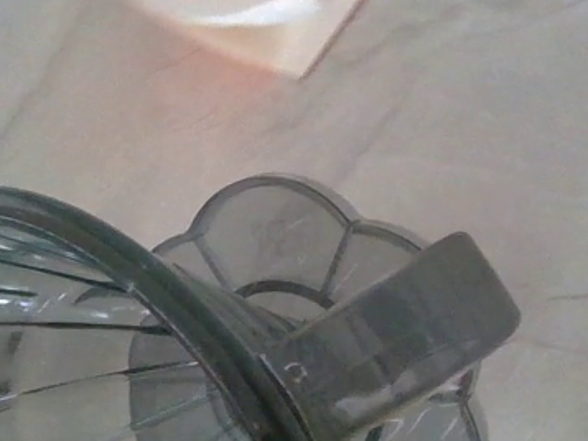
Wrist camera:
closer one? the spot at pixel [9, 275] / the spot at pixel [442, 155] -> Looks like the spot at pixel [9, 275].
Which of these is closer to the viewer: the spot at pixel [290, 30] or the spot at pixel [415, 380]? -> That's the spot at pixel [415, 380].
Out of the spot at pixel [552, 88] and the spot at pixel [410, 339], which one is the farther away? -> The spot at pixel [552, 88] is further.
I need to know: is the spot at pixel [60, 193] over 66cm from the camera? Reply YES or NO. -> NO
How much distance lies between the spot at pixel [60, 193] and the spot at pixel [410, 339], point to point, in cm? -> About 29cm.
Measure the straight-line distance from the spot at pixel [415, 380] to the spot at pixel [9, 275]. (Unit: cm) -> I get 8cm.
